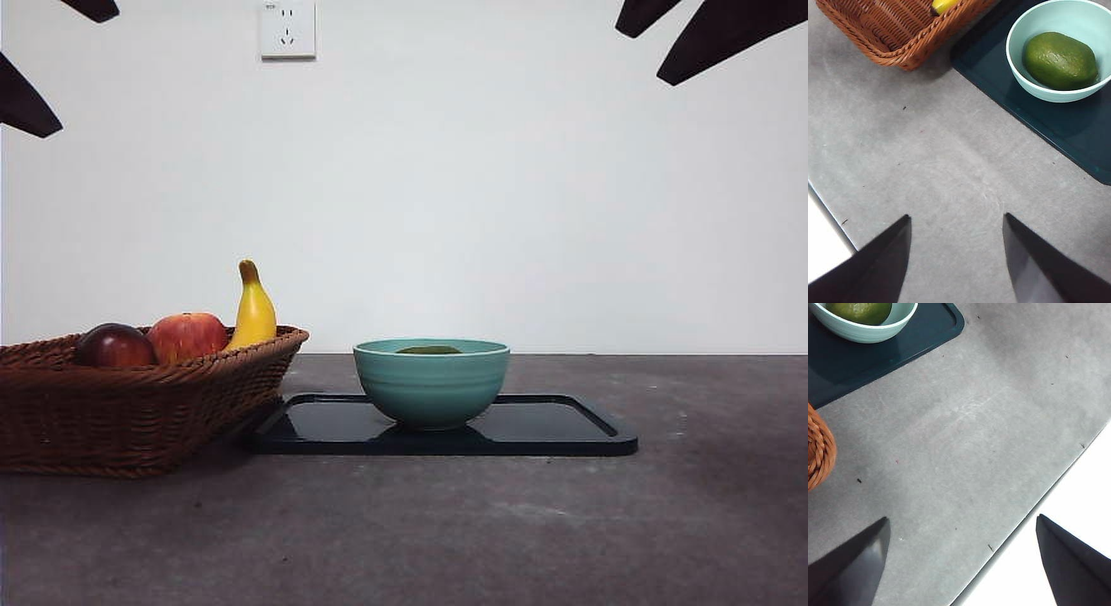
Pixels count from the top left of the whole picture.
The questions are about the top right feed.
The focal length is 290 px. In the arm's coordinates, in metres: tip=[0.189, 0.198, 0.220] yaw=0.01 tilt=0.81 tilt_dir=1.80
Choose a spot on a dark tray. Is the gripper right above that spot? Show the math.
Dark tray: pixel (1106, 145)
Spot straight below the gripper: (997, 257)
Error right in the picture ≈ 0.122 m
Error up in the picture ≈ 0.113 m
Picture right, in the arm's axes = (cos(yaw), sin(yaw)) = (cos(0.01), sin(0.01)) = (1.000, 0.010)
Picture up, in the arm's axes = (-sin(yaw), cos(yaw)) = (-0.010, 1.000)
Move = error right × picture right + error up × picture up = 0.122 × (1.000, 0.010) + 0.113 × (-0.010, 1.000) = (0.121, 0.114) m
Goal = tip + move = (0.189, 0.198) + (0.121, 0.114) = (0.310, 0.312) m
Length of the move = √(0.121² + 0.114²) = 0.166 m
Lined up (within 0.02 m)? 0.166 ≥ 0.02, so no
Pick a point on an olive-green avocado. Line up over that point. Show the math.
Olive-green avocado: pixel (1059, 60)
Spot straight below the gripper: (997, 257)
Error right in the picture ≈ 0.080 m
Error up in the picture ≈ 0.191 m
Picture right, in the arm's axes = (cos(yaw), sin(yaw)) = (cos(0.01), sin(0.01)) = (1.000, 0.010)
Picture up, in the arm's axes = (-sin(yaw), cos(yaw)) = (-0.010, 1.000)
Move = error right × picture right + error up × picture up = 0.080 × (1.000, 0.010) + 0.191 × (-0.010, 1.000) = (0.078, 0.192) m
Goal = tip + move = (0.189, 0.198) + (0.078, 0.192) = (0.267, 0.390) m
Length of the move = √(0.078² + 0.192²) = 0.207 m
Lined up before moving (within 0.02 m)? 0.207 ≥ 0.02, so no
